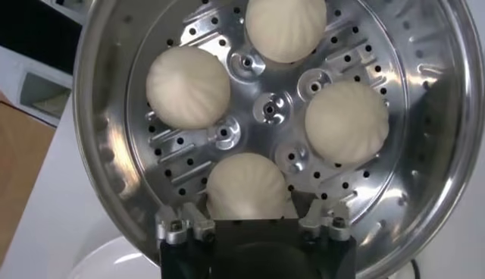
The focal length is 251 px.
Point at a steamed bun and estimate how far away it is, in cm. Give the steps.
Pixel: (186, 86)
Edges: (146, 87), (230, 87)
Apparent size = 230 - 146 = 84 px
Real size ≈ 7.3 cm
Distance from the camera = focal length × real size / apparent size = 251 × 7.3 / 84 = 21.8 cm
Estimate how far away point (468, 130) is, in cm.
18.4
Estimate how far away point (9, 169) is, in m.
1.117
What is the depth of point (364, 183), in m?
0.245
